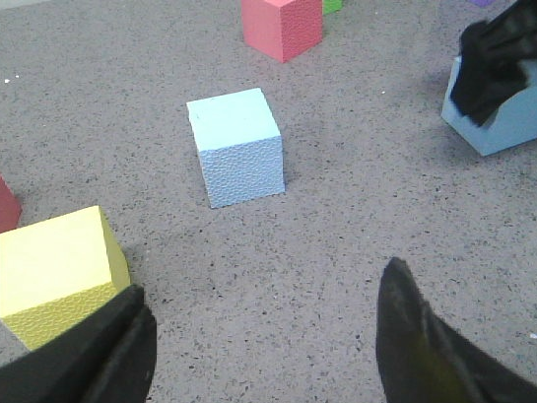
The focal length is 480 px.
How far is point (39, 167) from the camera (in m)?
0.421
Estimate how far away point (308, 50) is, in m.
0.519
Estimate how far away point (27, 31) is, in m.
0.583
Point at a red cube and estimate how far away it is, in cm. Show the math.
Pixel: (282, 29)
Edge pixels: (243, 31), (321, 31)
Size in pixels = 321 - 243 = 78 px
Physical size: about 8.2 cm
Depth = focal length * physical size / size in pixels = 480 * 8.2 / 78 = 50.5 cm
